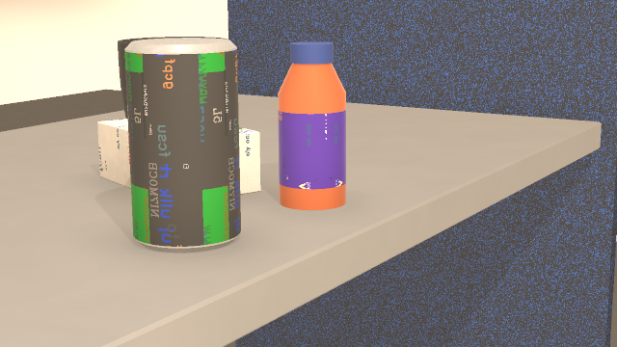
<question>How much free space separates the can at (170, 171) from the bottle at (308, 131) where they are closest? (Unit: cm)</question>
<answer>about 6.7 cm</answer>
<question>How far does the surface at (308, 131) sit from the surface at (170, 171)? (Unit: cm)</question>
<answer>about 13.2 cm</answer>
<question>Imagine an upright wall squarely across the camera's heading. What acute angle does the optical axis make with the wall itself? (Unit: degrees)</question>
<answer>about 78°</answer>
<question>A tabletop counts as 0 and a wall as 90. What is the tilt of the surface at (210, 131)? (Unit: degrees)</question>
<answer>about 90°</answer>
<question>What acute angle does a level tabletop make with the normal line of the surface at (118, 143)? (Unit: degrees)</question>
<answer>about 0°</answer>
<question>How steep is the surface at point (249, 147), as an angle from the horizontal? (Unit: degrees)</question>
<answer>about 90°</answer>
